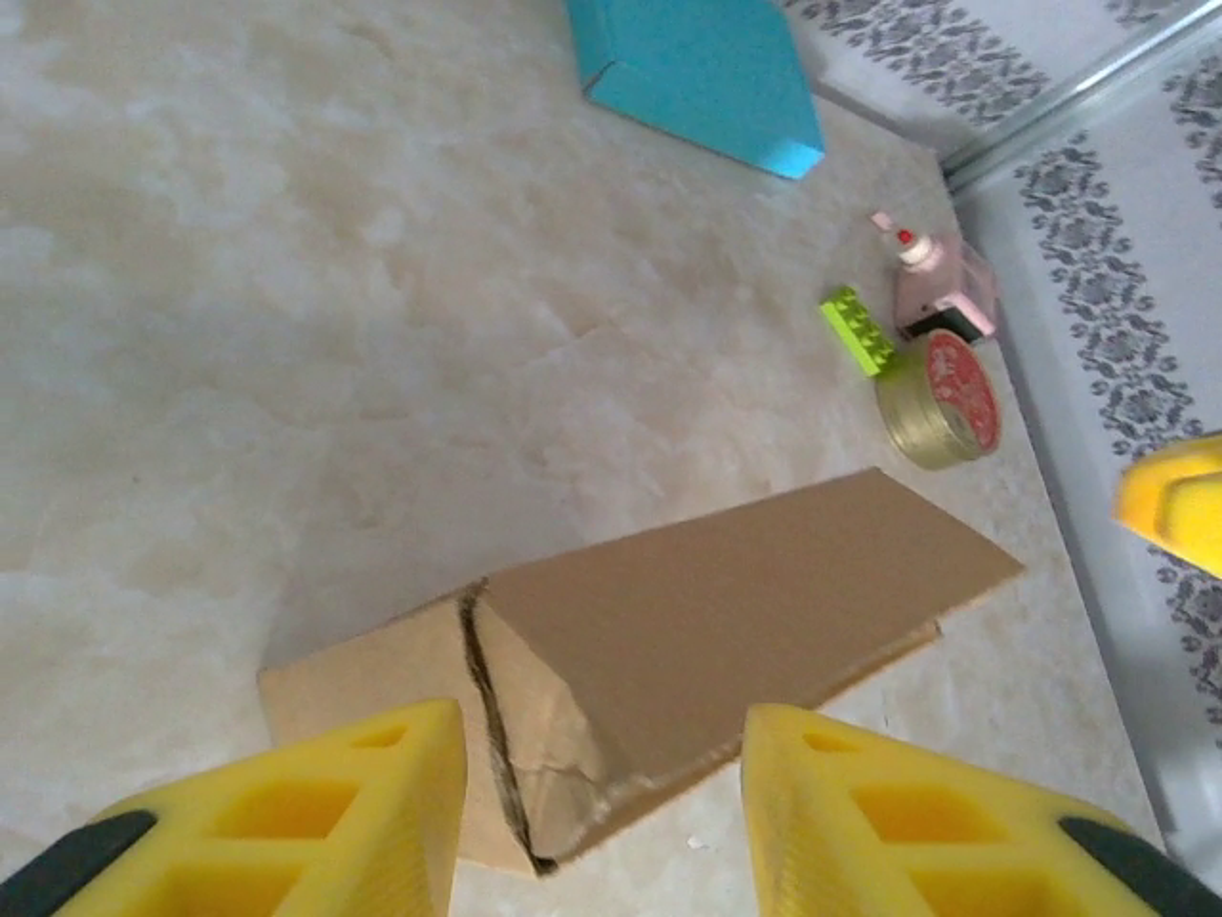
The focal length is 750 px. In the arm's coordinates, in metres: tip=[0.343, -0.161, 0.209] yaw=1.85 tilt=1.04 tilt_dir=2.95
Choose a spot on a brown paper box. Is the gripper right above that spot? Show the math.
Brown paper box: pixel (604, 667)
Spot straight below the gripper: (224, 774)
Offset right in the image ≈ 0.020 m
Offset up in the image ≈ 0.014 m
Image right, in the arm's axes = (cos(yaw), sin(yaw)) = (cos(1.85), sin(1.85)) = (-0.276, 0.961)
Image up, in the arm's axes = (-sin(yaw), cos(yaw)) = (-0.961, -0.276)
Move = offset right × image right + offset up × image up = 0.020 × (-0.276, 0.961) + 0.014 × (-0.961, -0.276) = (-0.019, 0.015) m
Target = tip + move = (0.343, -0.161) + (-0.019, 0.015) = (0.324, -0.146) m
Length of the move = √((-0.019)² + 0.015²) = 0.024 m
Lined up (within 0.02 m)? 0.024 ≥ 0.02, so no
